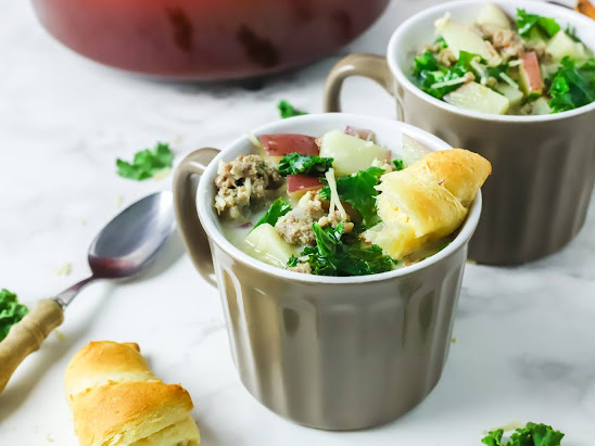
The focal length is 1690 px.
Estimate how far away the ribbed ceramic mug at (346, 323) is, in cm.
67.9
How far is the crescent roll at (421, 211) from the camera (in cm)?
66.1
